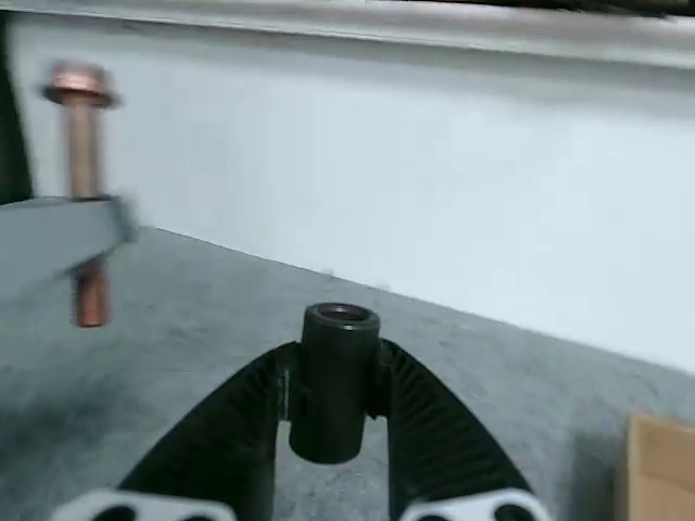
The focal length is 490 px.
Edge to edge, the black sleeve located at <338, 375> spans 2 cm.
Looking at the bolt located at <81, 185> and the black sleeve located at <338, 375>, the camera sits closer to the black sleeve.
The actual length of the black sleeve located at <338, 375> is close to 4 cm.
